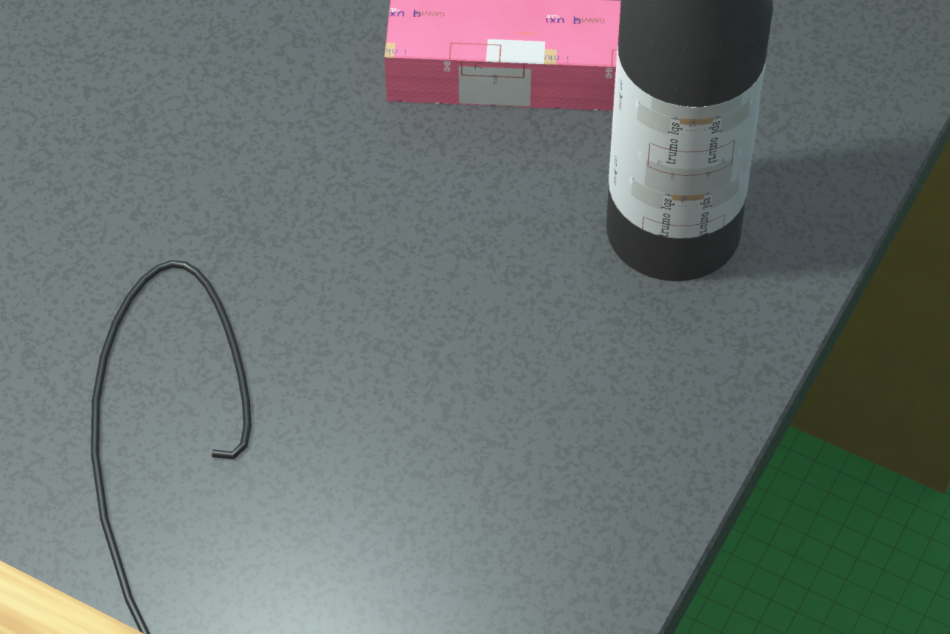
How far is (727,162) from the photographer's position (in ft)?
4.16

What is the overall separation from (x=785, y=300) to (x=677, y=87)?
0.584 ft

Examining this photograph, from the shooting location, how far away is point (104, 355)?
131.3cm

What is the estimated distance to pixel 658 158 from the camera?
1.26m

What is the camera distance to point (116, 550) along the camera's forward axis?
49.00 inches

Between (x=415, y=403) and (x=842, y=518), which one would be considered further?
(x=842, y=518)

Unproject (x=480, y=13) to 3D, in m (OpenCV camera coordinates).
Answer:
(0.003, -0.175, 1.405)

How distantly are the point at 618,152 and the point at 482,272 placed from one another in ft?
0.37

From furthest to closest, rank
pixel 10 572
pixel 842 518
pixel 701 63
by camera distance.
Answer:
pixel 842 518, pixel 701 63, pixel 10 572

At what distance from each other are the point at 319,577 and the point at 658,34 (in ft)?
1.06

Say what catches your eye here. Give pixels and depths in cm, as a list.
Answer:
- box [503, 53]: 138.7 cm

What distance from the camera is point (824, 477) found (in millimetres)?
2334

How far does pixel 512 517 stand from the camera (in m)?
1.26

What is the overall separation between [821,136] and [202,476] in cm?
41.2

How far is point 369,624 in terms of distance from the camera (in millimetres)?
1224

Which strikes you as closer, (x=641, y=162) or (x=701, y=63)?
(x=701, y=63)

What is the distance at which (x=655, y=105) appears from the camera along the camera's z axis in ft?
4.03

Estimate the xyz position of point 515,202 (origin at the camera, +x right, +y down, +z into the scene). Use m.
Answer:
(0.023, -0.065, 1.377)
